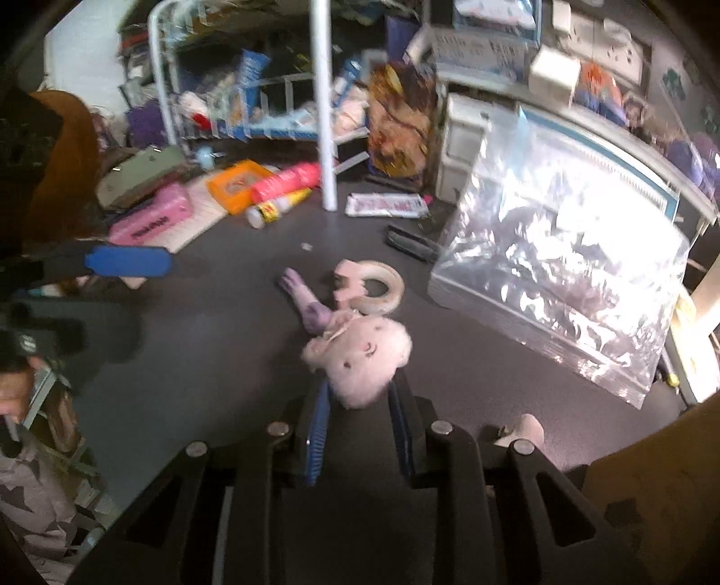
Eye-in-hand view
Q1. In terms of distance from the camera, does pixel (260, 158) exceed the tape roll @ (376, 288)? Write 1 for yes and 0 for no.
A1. 1

